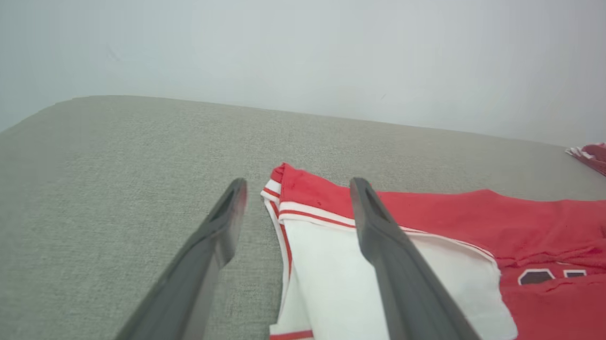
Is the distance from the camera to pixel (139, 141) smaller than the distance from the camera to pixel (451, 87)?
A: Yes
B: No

A

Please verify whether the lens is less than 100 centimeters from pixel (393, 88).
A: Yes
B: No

A

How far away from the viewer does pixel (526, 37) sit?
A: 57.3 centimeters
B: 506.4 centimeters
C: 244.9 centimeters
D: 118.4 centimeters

A

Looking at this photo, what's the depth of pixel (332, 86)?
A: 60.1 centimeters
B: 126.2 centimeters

A

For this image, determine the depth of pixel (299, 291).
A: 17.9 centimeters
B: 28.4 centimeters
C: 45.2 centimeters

A

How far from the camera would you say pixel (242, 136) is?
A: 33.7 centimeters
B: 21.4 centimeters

A

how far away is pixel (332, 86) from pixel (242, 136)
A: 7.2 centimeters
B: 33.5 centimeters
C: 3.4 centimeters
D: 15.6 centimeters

B

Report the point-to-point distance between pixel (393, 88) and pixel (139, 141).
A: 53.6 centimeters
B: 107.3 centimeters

A

